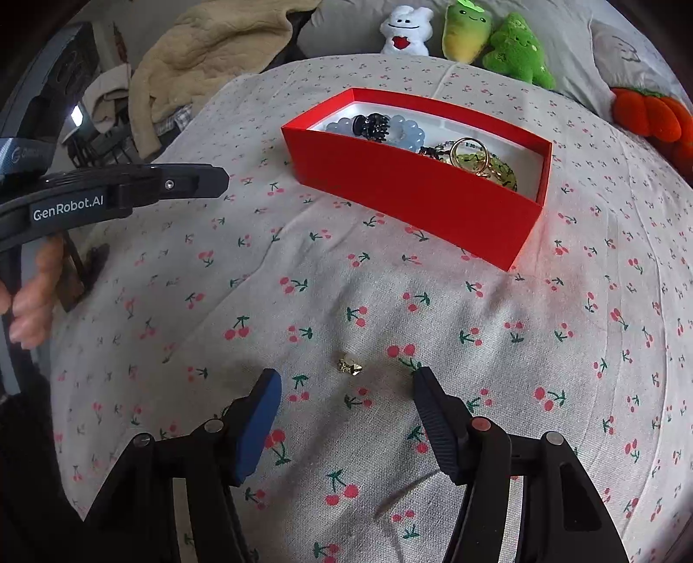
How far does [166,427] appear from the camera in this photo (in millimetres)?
109

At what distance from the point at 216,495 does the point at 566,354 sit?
160 mm

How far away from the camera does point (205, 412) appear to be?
11.5 centimetres

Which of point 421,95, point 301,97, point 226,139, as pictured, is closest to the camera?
point 421,95

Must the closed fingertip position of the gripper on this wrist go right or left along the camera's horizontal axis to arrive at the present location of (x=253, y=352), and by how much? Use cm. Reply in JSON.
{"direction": "left", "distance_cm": 5.1}

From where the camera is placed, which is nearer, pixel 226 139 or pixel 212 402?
pixel 212 402

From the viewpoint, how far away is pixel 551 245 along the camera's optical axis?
145mm

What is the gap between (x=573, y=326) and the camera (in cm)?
11.2

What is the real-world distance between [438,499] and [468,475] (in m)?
0.041

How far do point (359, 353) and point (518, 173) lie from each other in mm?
154

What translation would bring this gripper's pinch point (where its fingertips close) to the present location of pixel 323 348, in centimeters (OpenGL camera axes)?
(-1.4, 1.4, -0.4)

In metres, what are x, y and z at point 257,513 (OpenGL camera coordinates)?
(-0.040, -0.093, -0.086)

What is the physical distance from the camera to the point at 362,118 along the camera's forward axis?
6.09 inches

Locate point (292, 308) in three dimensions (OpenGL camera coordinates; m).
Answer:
(-0.031, -0.002, -0.147)

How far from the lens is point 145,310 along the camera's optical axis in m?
0.156

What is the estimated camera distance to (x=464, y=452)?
0.064 metres

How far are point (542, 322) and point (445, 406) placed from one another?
3.29 inches

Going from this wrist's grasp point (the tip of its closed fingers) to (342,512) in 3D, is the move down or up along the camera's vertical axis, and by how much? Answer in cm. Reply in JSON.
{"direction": "down", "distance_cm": 4.9}

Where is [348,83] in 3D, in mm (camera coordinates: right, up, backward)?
(1, 349, -315)

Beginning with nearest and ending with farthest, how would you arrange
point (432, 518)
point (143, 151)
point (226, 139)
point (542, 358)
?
point (432, 518) < point (542, 358) < point (226, 139) < point (143, 151)

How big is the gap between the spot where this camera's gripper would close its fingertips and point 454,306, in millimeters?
64

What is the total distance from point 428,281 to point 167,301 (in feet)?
0.568

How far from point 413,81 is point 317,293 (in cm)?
37.2

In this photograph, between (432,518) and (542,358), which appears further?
(542,358)

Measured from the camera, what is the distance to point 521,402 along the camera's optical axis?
3.96 inches

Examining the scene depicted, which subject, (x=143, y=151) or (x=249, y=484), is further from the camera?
(x=143, y=151)

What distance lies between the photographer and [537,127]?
0.683 ft
